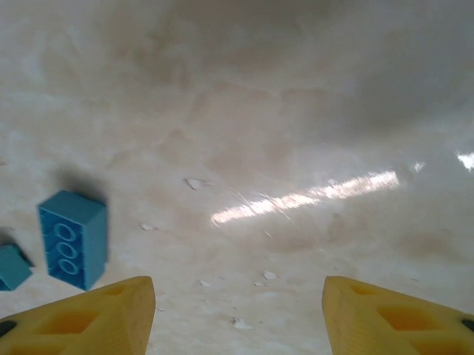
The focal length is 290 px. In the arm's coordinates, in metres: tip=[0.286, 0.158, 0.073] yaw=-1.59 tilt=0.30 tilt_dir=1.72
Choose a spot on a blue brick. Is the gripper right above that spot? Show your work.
Blue brick: pixel (72, 238)
Spot straight below the gripper: (275, 191)
Gap right in the picture ≈ -0.116 m
Gap up in the picture ≈ -0.039 m
Picture right, in the arm's axes = (cos(yaw), sin(yaw)) = (cos(-1.59), sin(-1.59)) = (-0.019, -1.000)
Picture up, in the arm's axes = (-sin(yaw), cos(yaw)) = (1.000, -0.019)
Move = gap right · picture right + gap up · picture up = -0.116 · (-0.019, -1.000) + (-0.039) · (1.000, -0.019) = (-0.037, 0.117) m
Goal = tip + move = (0.286, 0.158) + (-0.037, 0.117) = (0.249, 0.275) m
Length of the move = √((-0.037)² + 0.117²) = 0.123 m
Lined up (within 0.02 m)? 0.123 ≥ 0.02, so no
